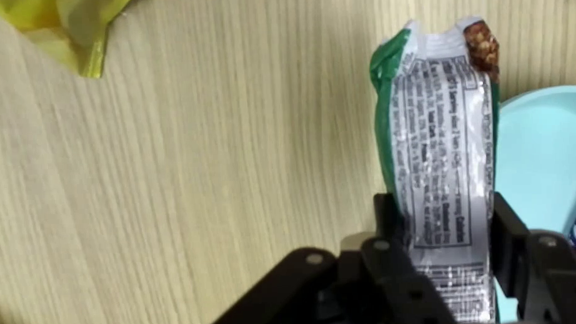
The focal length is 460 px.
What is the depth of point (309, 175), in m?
0.255
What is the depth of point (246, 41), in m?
0.228
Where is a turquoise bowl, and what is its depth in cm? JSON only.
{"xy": [551, 142], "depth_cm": 26.6}
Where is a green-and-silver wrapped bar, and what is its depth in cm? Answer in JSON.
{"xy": [442, 122], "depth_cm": 14.0}
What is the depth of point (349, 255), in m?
0.131
